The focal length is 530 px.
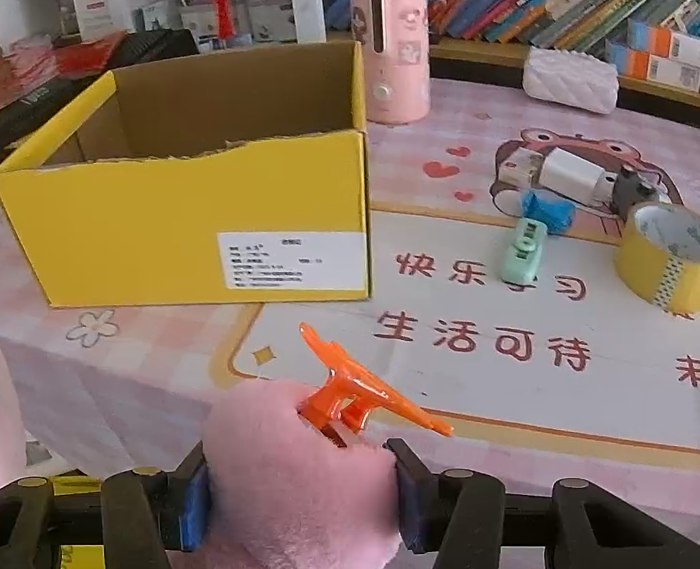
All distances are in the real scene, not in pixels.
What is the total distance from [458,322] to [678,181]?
0.343 m

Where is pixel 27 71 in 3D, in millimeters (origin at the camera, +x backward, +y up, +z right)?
(-743, 388, -550)

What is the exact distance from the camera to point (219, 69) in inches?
17.39

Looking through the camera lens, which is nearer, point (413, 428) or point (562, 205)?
point (413, 428)

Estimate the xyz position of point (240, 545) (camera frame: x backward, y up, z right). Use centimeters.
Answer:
(-10.0, -5.5, -2.2)

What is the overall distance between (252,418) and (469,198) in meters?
0.360

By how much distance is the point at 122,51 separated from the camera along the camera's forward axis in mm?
748

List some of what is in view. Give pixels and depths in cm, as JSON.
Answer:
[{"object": "white charger", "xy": [571, 172], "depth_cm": 41.8}, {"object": "orange clip", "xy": [353, 398], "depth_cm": 11.9}, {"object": "green tape dispenser", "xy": [523, 248], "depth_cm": 34.8}, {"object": "plush", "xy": [297, 490], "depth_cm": 10.1}, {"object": "yellow box", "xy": [192, 222], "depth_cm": 30.0}, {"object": "desk", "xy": [627, 462], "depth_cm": 23.6}]

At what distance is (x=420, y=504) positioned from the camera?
0.094 meters

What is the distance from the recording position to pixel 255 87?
45.5 cm

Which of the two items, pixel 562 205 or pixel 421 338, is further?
pixel 562 205

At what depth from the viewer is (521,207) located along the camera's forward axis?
16.52 inches

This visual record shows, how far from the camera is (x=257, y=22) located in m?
0.871

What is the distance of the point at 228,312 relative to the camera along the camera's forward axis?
1.094 ft

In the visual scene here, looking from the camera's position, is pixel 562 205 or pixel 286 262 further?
pixel 562 205

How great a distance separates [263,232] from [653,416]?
250mm

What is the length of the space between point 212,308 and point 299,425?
0.794ft

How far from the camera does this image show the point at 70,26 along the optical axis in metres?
0.963
